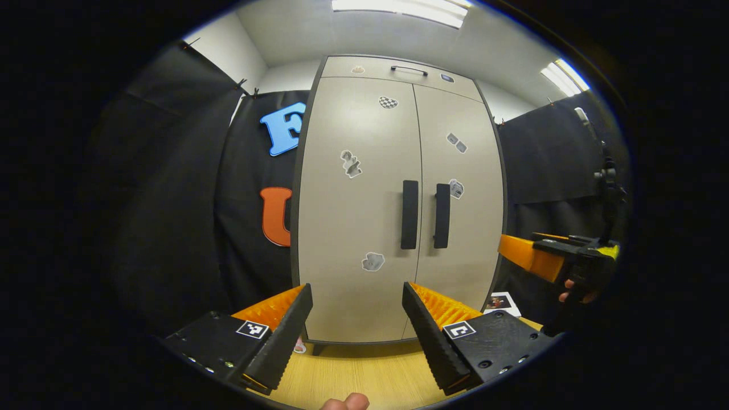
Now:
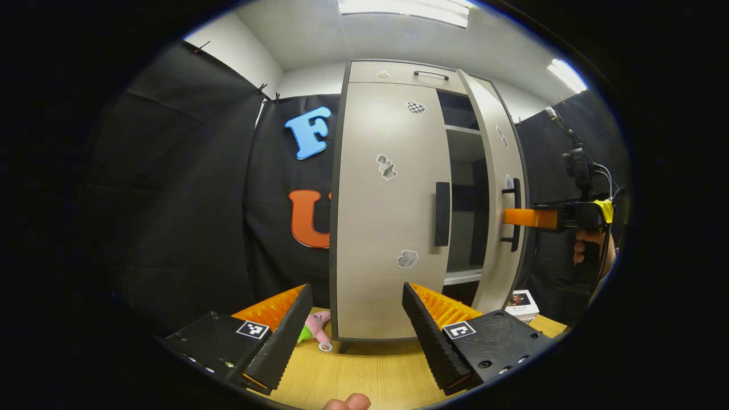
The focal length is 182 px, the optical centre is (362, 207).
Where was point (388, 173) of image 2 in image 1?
[353, 171]
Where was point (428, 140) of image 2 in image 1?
[397, 137]
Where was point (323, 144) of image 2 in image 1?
[297, 141]
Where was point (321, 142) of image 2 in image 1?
[295, 138]
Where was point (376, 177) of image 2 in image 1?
[340, 174]
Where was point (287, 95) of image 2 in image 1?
[266, 91]
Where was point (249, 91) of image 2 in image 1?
[228, 86]
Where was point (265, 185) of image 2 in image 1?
[237, 182]
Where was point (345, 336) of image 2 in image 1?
[316, 338]
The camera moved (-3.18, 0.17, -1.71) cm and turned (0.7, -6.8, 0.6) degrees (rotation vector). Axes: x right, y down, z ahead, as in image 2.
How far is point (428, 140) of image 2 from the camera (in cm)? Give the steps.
In image 1: (397, 137)
Lens distortion: too large to triangulate
Depth ≈ 36.9 cm
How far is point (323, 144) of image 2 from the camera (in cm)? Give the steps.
In image 1: (297, 141)
Lens distortion: too large to triangulate
Depth ≈ 84.8 cm
